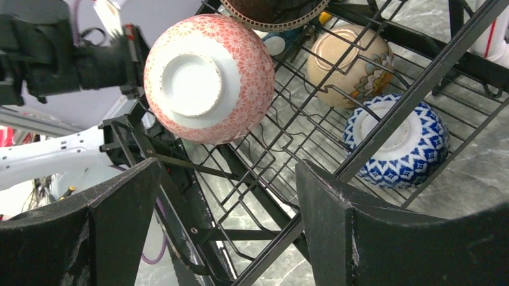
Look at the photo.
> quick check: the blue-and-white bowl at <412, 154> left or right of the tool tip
right
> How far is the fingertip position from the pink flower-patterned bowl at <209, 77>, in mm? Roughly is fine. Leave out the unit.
79
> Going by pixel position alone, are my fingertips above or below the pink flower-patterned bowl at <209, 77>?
below
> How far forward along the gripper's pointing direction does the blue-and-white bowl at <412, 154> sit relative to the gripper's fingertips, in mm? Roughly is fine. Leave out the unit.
87
